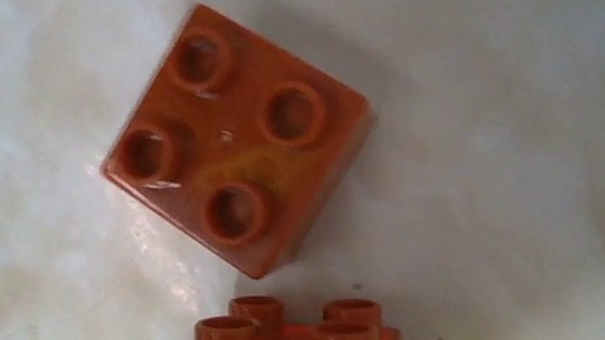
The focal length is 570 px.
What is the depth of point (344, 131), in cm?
8.1
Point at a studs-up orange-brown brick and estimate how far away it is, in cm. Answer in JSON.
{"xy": [240, 137], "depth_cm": 8.2}
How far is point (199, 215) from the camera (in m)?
0.080
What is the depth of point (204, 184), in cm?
8.3
